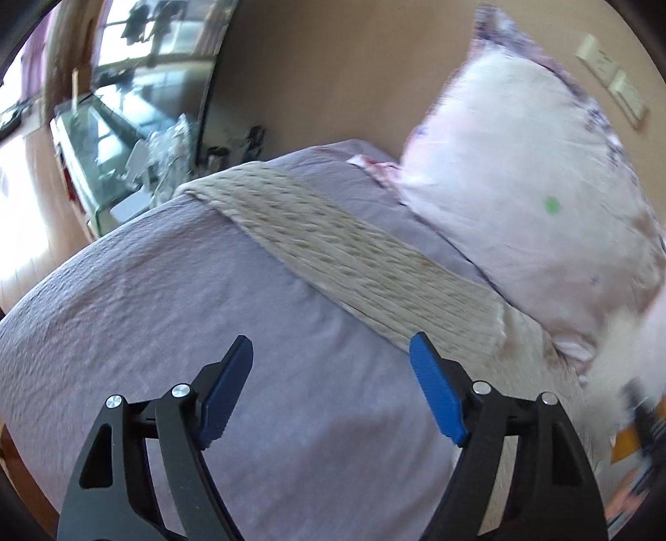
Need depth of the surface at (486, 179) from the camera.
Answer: The surface at (486, 179) has a depth from the camera of 9.5 in.
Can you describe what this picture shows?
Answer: A black two-fingered gripper is held above a bed with a pale purple cover, a cream knitted fabric and a pillow, with a glass-topped table and a mirror in the background.
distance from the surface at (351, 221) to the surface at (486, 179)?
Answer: The surface at (351, 221) and the surface at (486, 179) sit about 6.8 in from each other.
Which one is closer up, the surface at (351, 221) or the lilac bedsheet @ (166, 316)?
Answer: Between the lilac bedsheet @ (166, 316) and the surface at (351, 221), the nearer to the camera turns out to be the lilac bedsheet @ (166, 316).
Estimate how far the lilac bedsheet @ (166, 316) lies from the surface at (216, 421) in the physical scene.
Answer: The Euclidean distance from the surface at (216, 421) to the lilac bedsheet @ (166, 316) measures 3.5 in.
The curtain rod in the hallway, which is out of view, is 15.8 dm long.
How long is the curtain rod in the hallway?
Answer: The curtain rod in the hallway is 15.8 dm long.
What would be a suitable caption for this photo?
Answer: A robot gripper hovers over a bed with a strip of cream knitted fabric lying across it.
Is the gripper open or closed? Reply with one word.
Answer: Open
